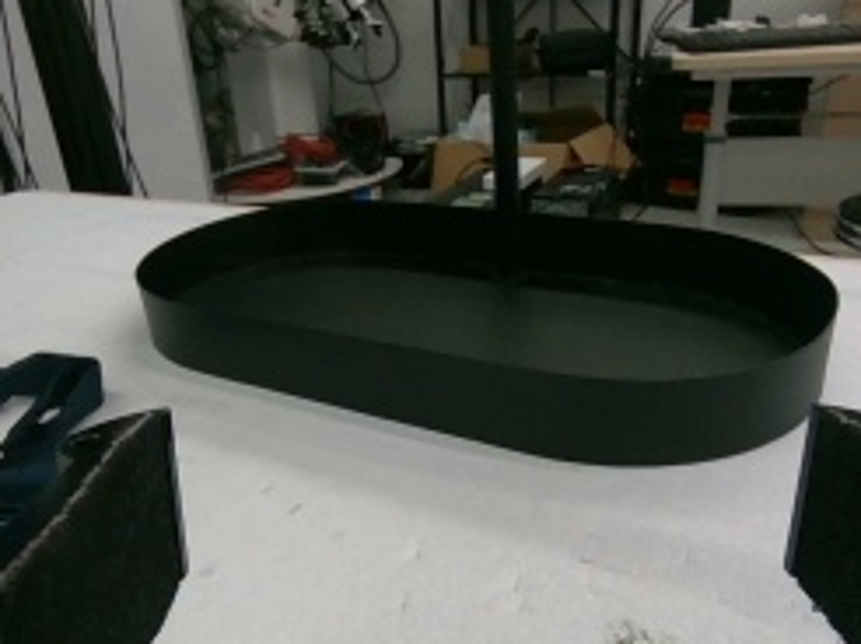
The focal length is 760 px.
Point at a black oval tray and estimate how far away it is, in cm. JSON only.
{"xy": [572, 341], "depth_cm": 31.2}
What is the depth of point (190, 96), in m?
2.648
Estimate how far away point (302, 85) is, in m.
3.273
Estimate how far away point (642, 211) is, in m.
2.634
